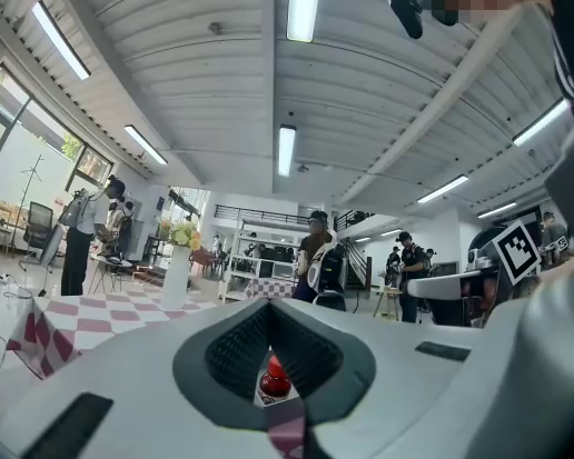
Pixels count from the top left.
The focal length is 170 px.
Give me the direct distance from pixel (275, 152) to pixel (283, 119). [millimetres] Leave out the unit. 717
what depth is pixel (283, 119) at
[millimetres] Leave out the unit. 2112
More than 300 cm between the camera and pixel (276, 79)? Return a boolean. false
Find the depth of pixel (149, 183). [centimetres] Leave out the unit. 396.3
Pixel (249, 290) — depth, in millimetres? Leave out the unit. 2148
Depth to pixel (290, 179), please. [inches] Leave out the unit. 151.2
